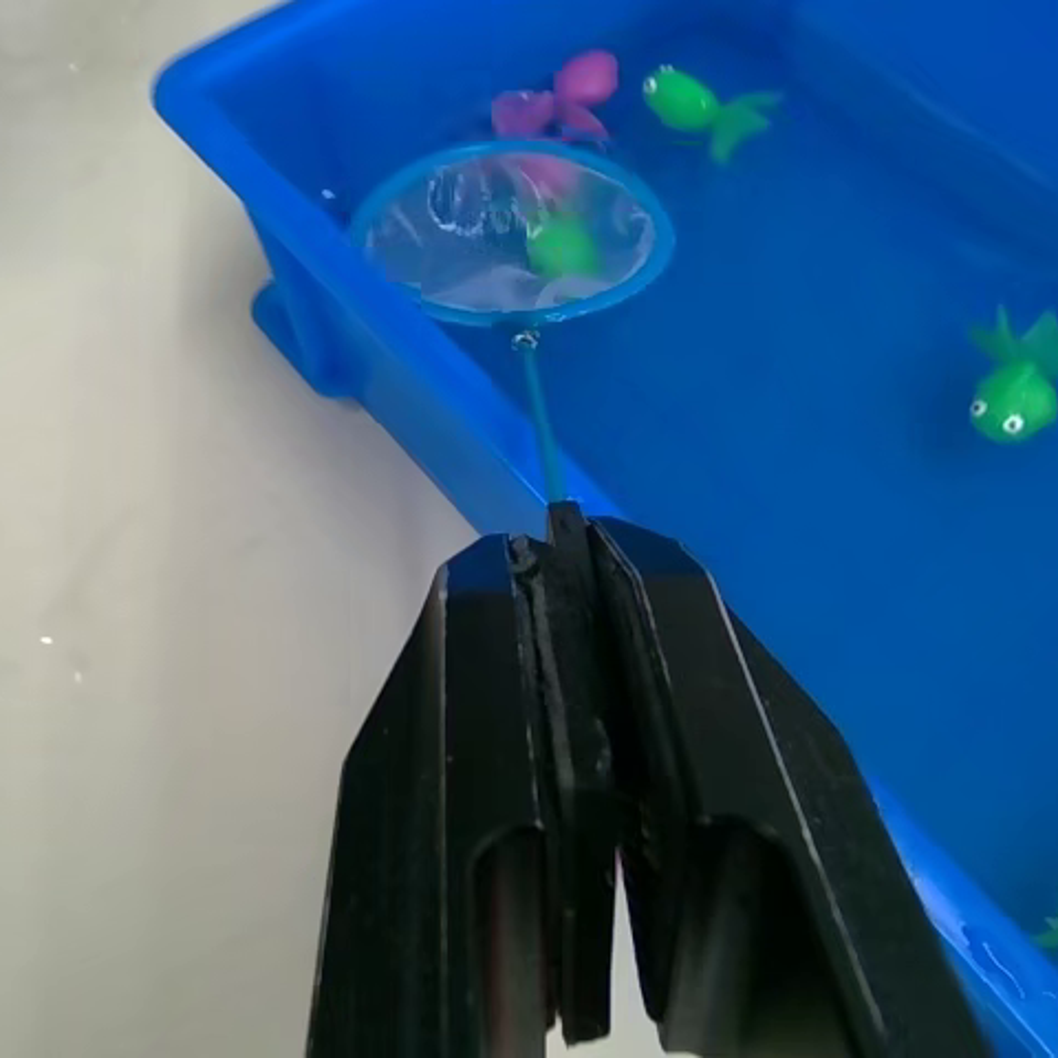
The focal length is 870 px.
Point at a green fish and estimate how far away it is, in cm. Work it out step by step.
Pixel: (684, 104)
Edge pixels: (646, 102), (764, 131)
Span in the image = √((764 - 646)² + (131 - 102)²) = 122 px
True span ≈ 3.6 cm
Distance = focal length × true span / span in the image = 870 × 3.6 / 122 = 25.7 cm
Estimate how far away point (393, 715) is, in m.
0.065
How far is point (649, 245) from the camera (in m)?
0.182
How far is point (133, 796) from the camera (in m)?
0.199
